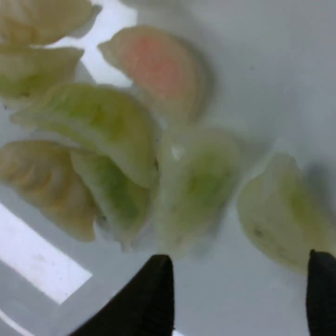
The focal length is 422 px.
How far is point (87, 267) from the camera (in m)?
0.186
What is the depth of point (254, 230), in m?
0.167
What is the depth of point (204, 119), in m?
0.158
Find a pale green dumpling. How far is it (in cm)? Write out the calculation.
Pixel: (285, 214)
Edge pixels: (252, 242), (317, 202)
Span in pixels = √((317 − 252)² + (242 − 202)²) = 76 px
Real span ≈ 3.0 cm
Distance = focal length × real span ÷ span in pixels = 422 × 3.0 ÷ 76 = 16.7 cm
